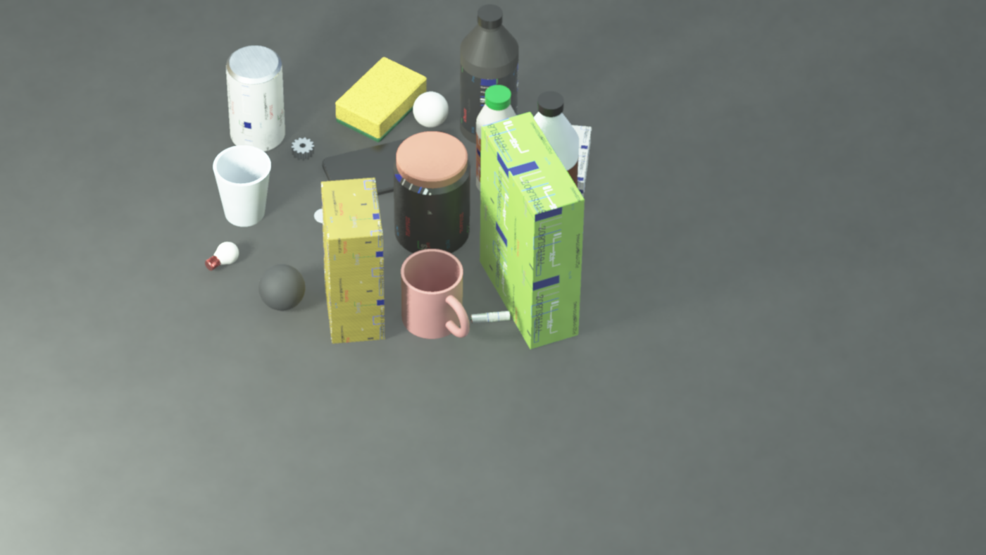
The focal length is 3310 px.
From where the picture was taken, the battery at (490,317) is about 3.81 m away.
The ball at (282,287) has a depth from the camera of 3.78 m.
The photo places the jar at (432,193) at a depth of 3.80 m.
